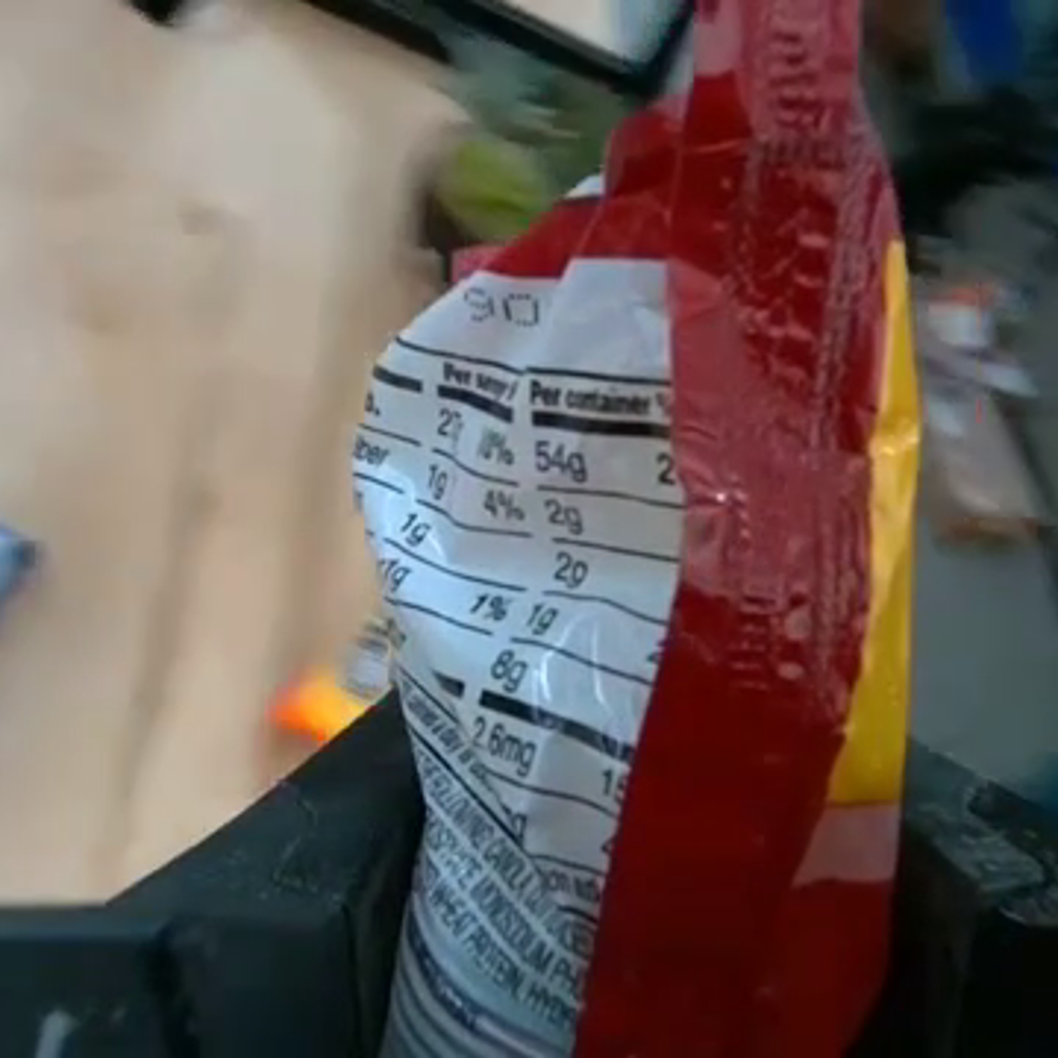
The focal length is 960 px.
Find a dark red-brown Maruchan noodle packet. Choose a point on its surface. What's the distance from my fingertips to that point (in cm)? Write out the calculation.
Where the fingertips would meet: at (601, 705), depth ≈ 11.0 cm
Dark red-brown Maruchan noodle packet: at (639, 430), depth ≈ 6.3 cm
Forward = object depth − fingertip depth = 6.3 − 11.0 = -4.7 cm
Right of the fingertips ≈ -0.2 cm
Down from the fingertips ≈ -2.6 cm
Distance = √(forward² + right² + down²) = √((-4.7)² + (-0.2)² + (-2.6)²) = 5.4 cm
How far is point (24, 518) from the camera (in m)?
0.362
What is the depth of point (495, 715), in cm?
6.5
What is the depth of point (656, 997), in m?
0.061
